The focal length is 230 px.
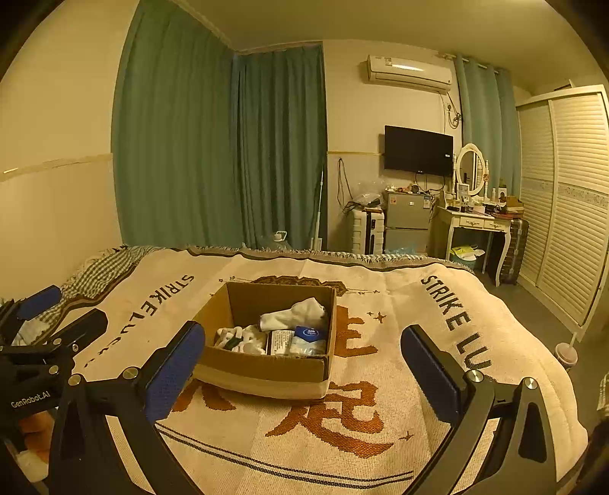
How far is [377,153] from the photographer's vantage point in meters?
2.040

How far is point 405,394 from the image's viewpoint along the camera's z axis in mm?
297

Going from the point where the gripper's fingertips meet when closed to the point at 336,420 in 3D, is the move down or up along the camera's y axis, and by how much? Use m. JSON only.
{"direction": "down", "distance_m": 0.199}

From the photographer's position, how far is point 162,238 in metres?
1.295

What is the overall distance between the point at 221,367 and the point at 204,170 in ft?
5.815

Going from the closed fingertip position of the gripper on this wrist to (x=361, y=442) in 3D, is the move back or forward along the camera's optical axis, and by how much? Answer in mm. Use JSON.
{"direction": "forward", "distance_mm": 106}

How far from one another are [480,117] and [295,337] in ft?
8.973

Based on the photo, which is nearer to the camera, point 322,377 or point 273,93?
point 322,377

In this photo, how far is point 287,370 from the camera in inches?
10.80

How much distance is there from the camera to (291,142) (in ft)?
7.114

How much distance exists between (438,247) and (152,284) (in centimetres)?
222.4

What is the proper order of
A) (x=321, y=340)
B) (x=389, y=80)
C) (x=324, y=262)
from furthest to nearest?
(x=389, y=80) → (x=324, y=262) → (x=321, y=340)

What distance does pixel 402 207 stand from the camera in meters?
1.825

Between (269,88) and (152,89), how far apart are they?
1.443m

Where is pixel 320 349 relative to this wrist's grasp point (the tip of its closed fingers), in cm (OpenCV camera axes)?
(2.4, 10.3, 20.2)

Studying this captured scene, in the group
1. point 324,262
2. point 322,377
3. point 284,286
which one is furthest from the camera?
point 324,262

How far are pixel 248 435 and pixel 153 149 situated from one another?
58.28 inches

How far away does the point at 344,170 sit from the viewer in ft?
7.095

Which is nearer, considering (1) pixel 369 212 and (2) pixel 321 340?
(2) pixel 321 340

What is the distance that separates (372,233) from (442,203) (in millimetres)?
825

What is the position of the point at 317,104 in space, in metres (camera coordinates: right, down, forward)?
(0.144, -1.521, 2.016)

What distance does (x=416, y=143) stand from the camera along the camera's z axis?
6.149 feet

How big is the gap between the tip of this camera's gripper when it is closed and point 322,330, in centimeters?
26.9

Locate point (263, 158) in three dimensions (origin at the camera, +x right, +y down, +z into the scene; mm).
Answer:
(-417, -1006, 2275)

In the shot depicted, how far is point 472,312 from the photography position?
352mm

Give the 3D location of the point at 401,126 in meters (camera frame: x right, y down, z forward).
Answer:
(0.957, -1.260, 1.891)

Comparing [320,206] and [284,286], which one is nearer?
[284,286]
